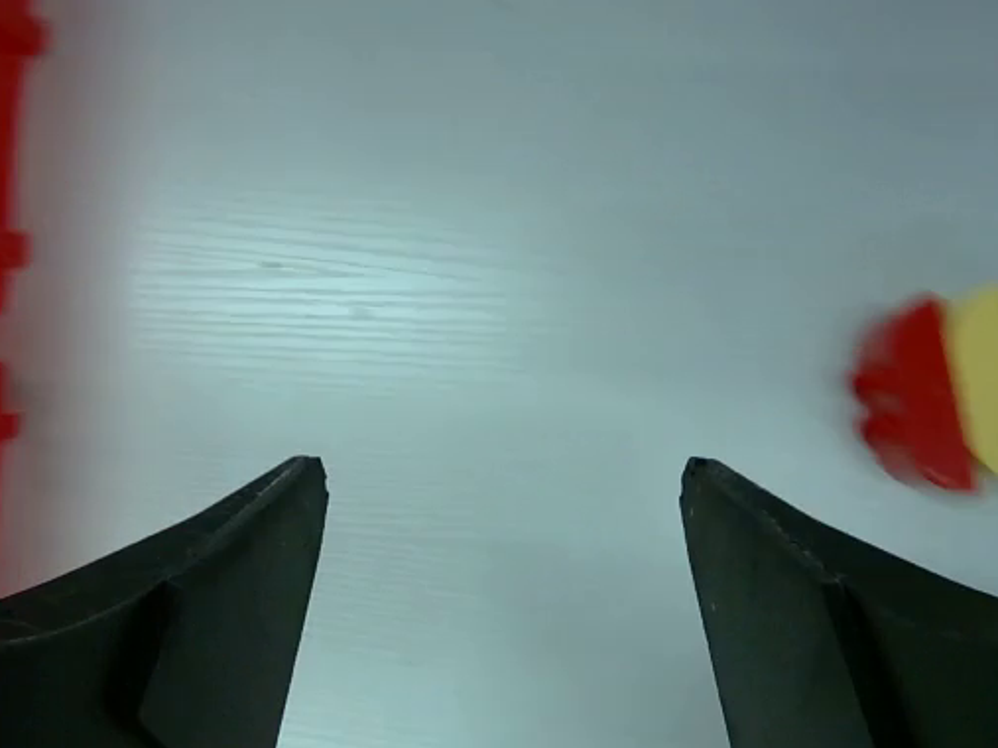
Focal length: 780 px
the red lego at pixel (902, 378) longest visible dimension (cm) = 5
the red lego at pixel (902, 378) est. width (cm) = 3
